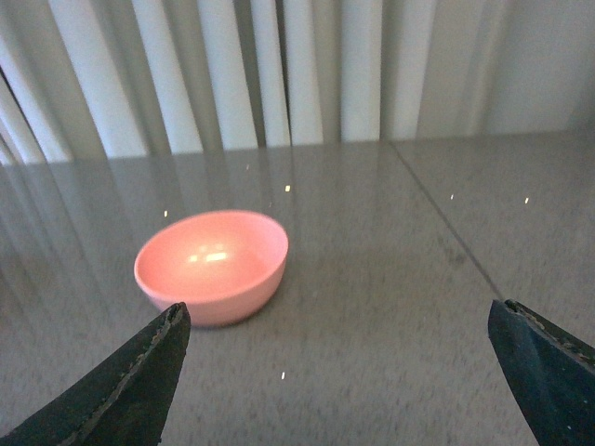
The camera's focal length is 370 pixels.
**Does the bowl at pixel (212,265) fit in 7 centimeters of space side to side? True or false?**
False

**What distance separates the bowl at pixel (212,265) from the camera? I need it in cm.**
Roughly 38.7 centimeters.

